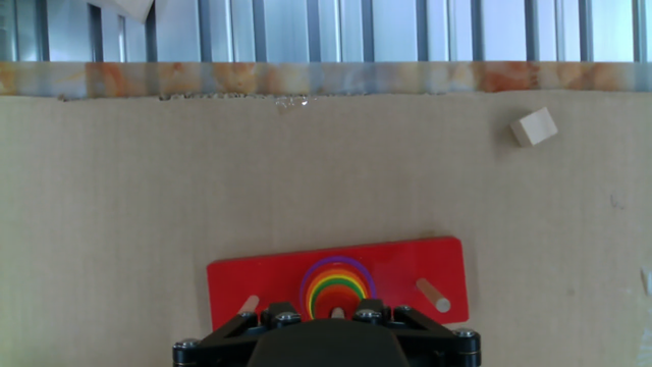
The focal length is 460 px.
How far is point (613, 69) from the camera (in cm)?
34.1
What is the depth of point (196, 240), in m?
0.34
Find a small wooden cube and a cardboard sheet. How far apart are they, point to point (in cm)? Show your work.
Small wooden cube: at (535, 127), depth: about 31.6 cm
Cardboard sheet: at (155, 187), depth: about 33.7 cm
Offset across the image: about 27.1 cm
Depth offset = 33.7 - 31.6 = 2.1 cm
Total distance = sqrt(offset across the image^2 + depth offset^2) = sqrt(27.1^2 + 2.1^2) = 27.2 cm
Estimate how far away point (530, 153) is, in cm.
33.6
